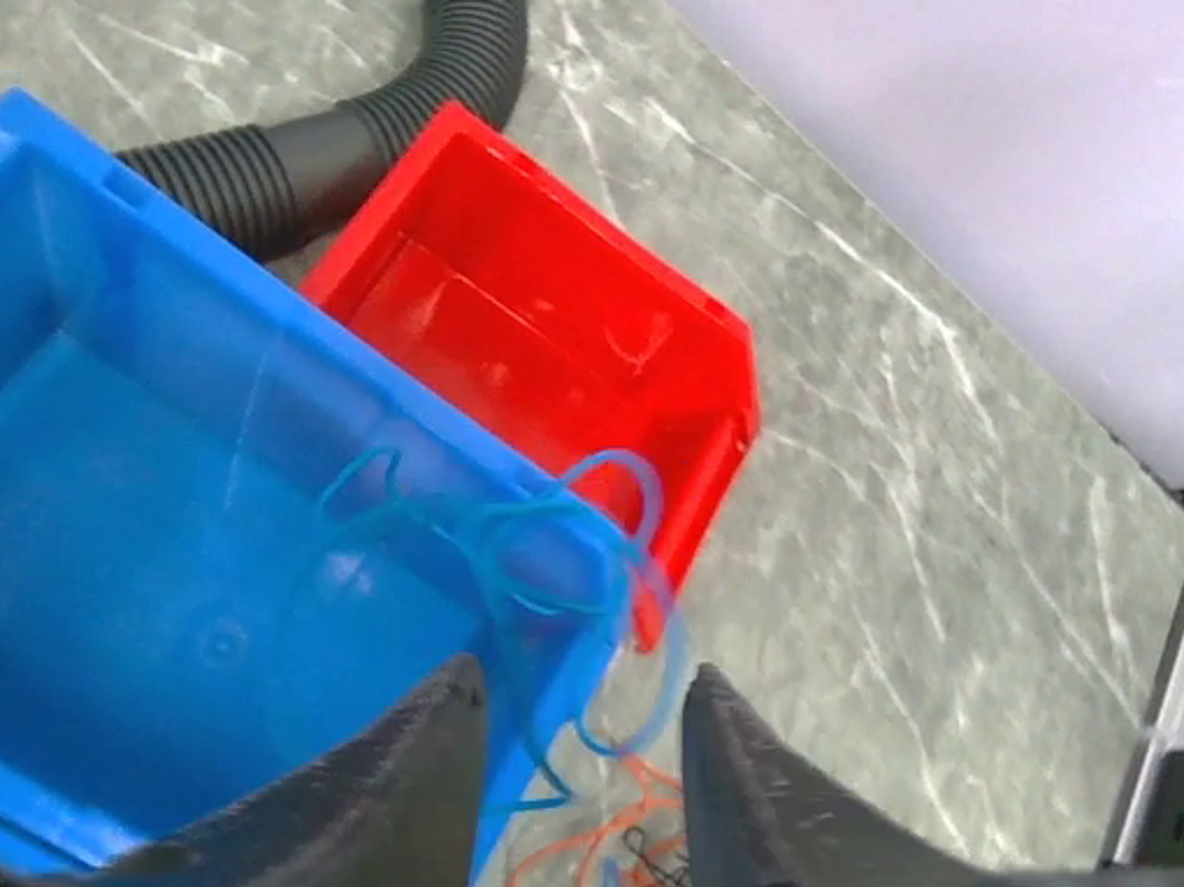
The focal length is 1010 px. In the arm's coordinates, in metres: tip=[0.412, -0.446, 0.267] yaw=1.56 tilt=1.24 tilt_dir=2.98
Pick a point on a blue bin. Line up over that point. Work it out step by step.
Blue bin: pixel (22, 614)
Going straight down, the gripper lands at: (325, 804)
Error right in the image ≈ -0.107 m
Error up in the image ≈ 0.056 m
Image right, in the arm's axes = (cos(yaw), sin(yaw)) = (cos(1.56), sin(1.56)) = (0.011, 1.000)
Image up, in the arm's axes = (-sin(yaw), cos(yaw)) = (-1.000, 0.011)
Move = error right × image right + error up × image up = -0.107 × (0.011, 1.000) + 0.056 × (-1.000, 0.011) = (-0.057, -0.106) m
New position = tip + move = (0.412, -0.446) + (-0.057, -0.106) = (0.355, -0.552) m
Distance to move = √((-0.057)² + (-0.106)²) = 0.120 m
Already lined up (within 0.02 m)? 0.120 ≥ 0.02, so no
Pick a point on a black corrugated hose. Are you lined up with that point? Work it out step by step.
Black corrugated hose: pixel (275, 179)
Going straight down, the gripper lands at: (325, 804)
Error right in the image ≈ -0.049 m
Error up in the image ≈ 0.213 m
Image right, in the arm's axes = (cos(yaw), sin(yaw)) = (cos(1.56), sin(1.56)) = (0.011, 1.000)
Image up, in the arm's axes = (-sin(yaw), cos(yaw)) = (-1.000, 0.011)
Move = error right × image right + error up × image up = -0.049 × (0.011, 1.000) + 0.213 × (-1.000, 0.011) = (-0.214, -0.047) m
New position = tip + move = (0.412, -0.446) + (-0.214, -0.047) = (0.198, -0.493) m
Distance to move = √((-0.214)² + (-0.047)²) = 0.219 m
Lined up (within 0.02 m)? 0.219 ≥ 0.02, so no
